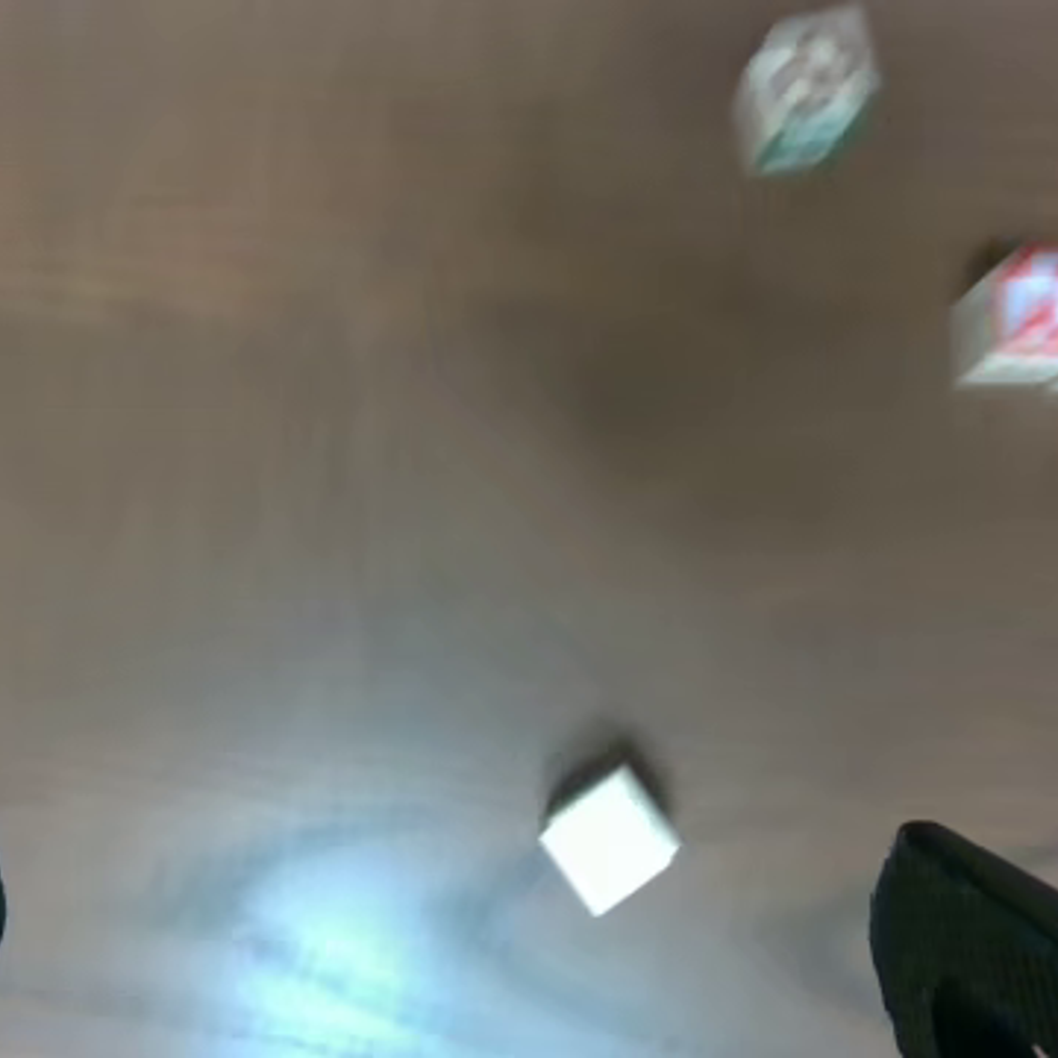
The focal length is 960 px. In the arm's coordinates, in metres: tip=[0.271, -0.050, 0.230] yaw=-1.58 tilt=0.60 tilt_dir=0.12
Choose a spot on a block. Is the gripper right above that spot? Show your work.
Block: at (612, 841)
Spot straight below the gripper: (485, 720)
Offset right in the picture ≈ 0.041 m
Offset up in the picture ≈ -0.035 m
Picture right, in the arm's axes = (cos(yaw), sin(yaw)) = (cos(-1.58), sin(-1.58)) = (-0.009, -1.000)
Picture up, in the arm's axes = (-sin(yaw), cos(yaw)) = (1.000, -0.009)
Move = offset right * picture right + offset up * picture up = 0.041 * (-0.009, -1.000) + (-0.035) * (1.000, -0.009) = (-0.035, -0.041) m
Goal = tip + move = (0.271, -0.050) + (-0.035, -0.041) = (0.236, -0.091) m
Distance to move = sqrt((-0.035)^2 + (-0.041)^2) = 0.054 m
Lined up (within 0.02 m)? 0.054 >= 0.02, so no
